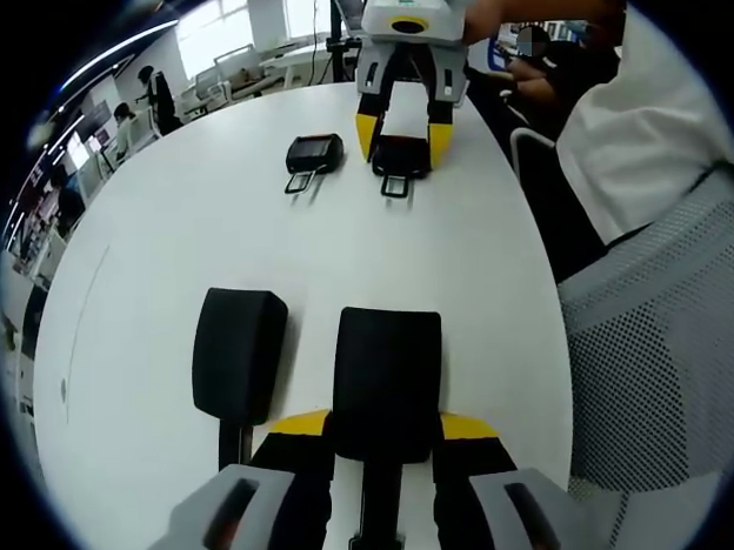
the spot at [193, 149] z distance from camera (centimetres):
29
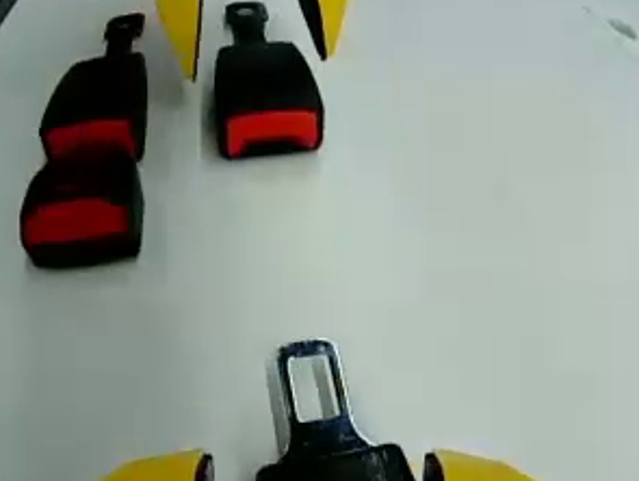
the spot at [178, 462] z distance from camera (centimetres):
9
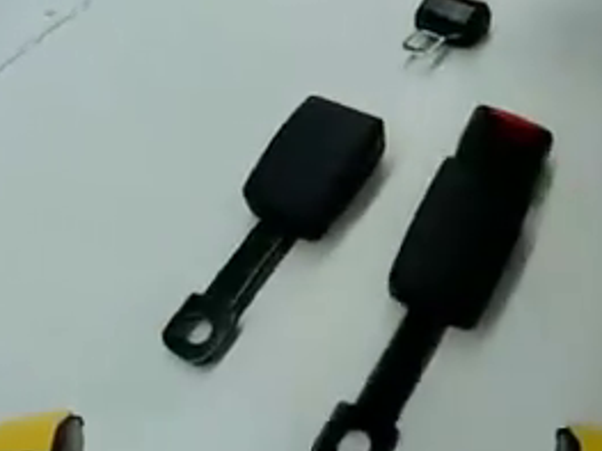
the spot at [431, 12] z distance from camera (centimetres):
33
